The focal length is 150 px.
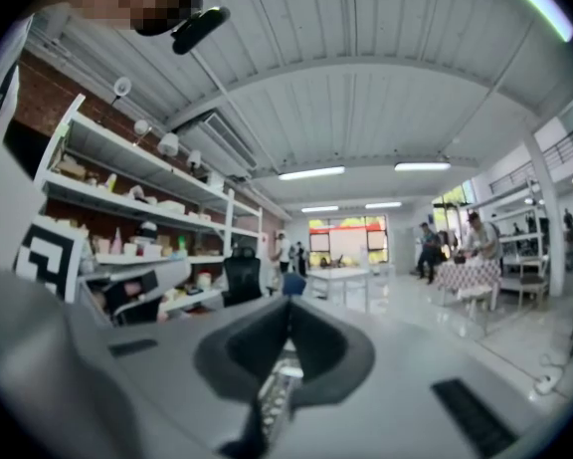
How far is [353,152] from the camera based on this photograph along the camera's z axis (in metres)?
2.529

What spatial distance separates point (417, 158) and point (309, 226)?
426.4cm

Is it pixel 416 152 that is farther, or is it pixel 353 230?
pixel 353 230

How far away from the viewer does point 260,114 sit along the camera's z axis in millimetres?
1727

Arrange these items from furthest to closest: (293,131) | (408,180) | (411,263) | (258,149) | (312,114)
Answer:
(411,263) > (408,180) > (258,149) > (293,131) > (312,114)

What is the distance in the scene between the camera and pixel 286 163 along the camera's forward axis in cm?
300.3

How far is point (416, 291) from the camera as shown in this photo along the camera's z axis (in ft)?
9.483

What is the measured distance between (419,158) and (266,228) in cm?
478.6

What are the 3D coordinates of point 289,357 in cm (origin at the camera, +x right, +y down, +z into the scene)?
(1.3, 57.2, 54.9)

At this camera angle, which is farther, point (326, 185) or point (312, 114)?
point (326, 185)

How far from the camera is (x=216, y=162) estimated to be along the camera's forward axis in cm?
231.0

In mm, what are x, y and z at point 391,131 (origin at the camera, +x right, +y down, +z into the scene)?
(1716, -1582, 1840)

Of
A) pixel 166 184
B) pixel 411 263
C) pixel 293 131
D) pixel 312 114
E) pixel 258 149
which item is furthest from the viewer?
pixel 411 263

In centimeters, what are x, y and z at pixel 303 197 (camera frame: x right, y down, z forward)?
(58.4, -106.8, 488.1)

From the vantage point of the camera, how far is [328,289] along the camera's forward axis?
175.0cm

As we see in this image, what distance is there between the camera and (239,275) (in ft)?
6.269

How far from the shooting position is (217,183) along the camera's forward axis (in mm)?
1937

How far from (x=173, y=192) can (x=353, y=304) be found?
3.825 m

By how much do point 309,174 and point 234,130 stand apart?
152.0 cm

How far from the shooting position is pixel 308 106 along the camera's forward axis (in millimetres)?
1597

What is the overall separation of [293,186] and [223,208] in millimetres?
2196

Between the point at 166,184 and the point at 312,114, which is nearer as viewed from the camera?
the point at 166,184

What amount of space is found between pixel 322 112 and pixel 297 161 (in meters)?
1.298
